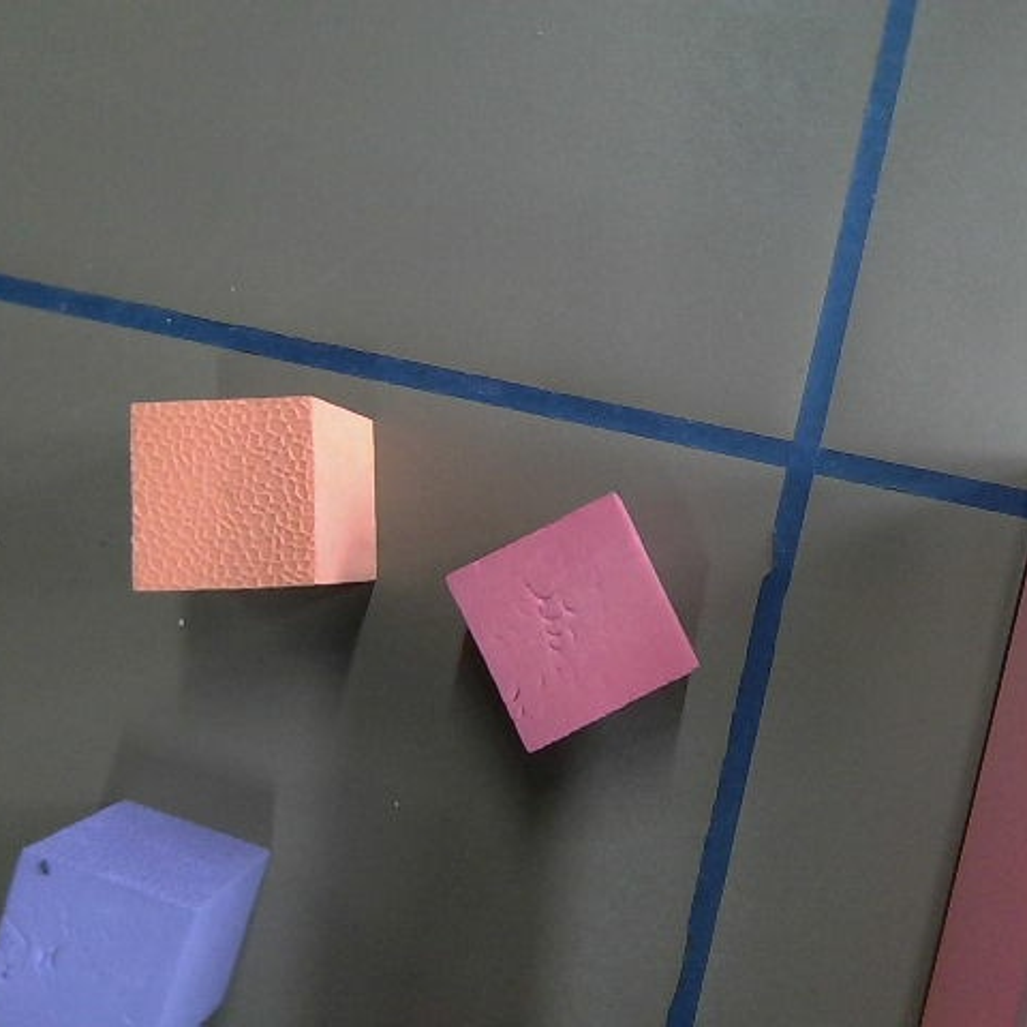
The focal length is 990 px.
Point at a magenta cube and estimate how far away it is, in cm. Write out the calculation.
Location: (572, 649)
Opposite edges: (530, 536), (616, 710)
Apparent span = √((616 - 530)² + (710 - 536)²) = 194 px
Actual span ≈ 6.1 cm
Distance = focal length · actual span / apparent span = 990 · 6.1 / 194 = 31.1 cm
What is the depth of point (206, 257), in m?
0.377
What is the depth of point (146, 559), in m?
0.313
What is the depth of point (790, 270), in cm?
36.6
